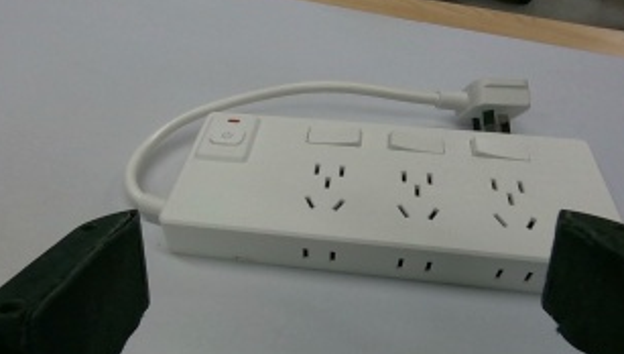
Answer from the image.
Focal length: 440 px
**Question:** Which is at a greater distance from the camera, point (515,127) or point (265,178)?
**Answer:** Point (515,127).

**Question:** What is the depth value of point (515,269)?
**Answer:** ~19.4 centimeters.

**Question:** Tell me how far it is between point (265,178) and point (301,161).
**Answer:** ~2.2 centimeters.

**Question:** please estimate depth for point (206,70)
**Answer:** ~34.3 centimeters.

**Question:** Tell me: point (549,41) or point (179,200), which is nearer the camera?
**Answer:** Point (179,200).

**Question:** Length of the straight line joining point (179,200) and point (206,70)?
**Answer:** ~16.1 centimeters.

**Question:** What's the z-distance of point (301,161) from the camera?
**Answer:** ~23.1 centimeters.

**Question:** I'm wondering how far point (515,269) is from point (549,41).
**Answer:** ~30.5 centimeters.

